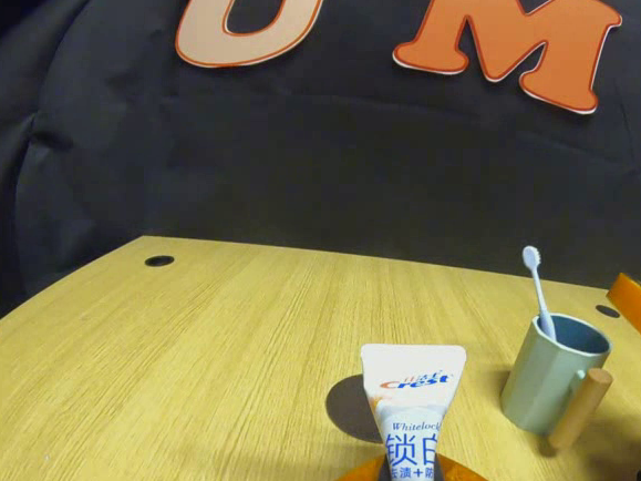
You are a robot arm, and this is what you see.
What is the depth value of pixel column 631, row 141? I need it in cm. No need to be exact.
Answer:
roughly 50 centimeters
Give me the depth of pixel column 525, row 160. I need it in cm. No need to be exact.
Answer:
roughly 59 centimeters
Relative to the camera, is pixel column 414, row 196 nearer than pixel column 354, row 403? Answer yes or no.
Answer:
no
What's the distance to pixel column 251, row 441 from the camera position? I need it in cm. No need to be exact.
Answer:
roughly 26 centimeters
